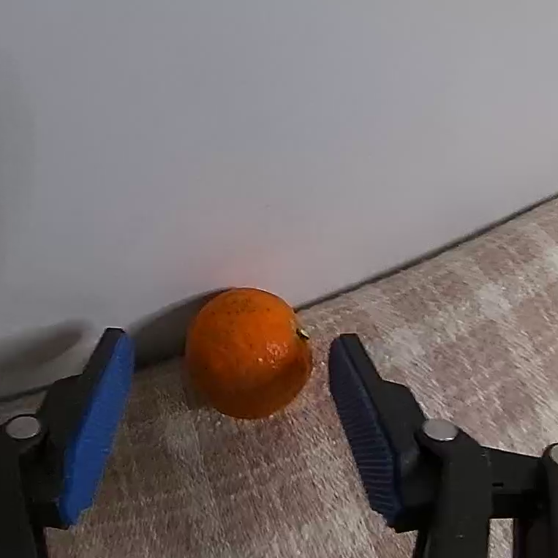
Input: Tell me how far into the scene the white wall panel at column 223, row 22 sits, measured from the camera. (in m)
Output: 0.065 meters
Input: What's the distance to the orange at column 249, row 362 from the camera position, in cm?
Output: 11.3 centimeters
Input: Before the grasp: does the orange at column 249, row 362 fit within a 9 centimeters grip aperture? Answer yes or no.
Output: yes
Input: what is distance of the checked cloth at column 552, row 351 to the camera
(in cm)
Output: 12.3 centimeters
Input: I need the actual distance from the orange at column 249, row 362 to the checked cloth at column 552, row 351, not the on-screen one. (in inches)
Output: 4.3 inches
